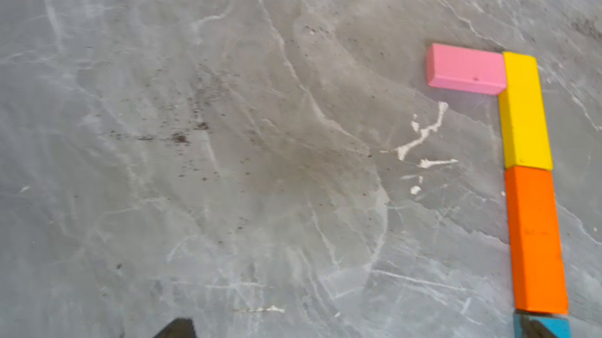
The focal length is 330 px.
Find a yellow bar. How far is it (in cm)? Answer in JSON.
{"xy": [521, 99], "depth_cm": 25.8}
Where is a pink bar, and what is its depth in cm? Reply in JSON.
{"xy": [468, 70], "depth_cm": 25.6}
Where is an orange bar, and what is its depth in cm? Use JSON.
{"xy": [537, 274], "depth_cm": 21.6}
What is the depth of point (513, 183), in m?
0.238
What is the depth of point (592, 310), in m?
0.228
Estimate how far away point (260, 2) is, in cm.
25.8
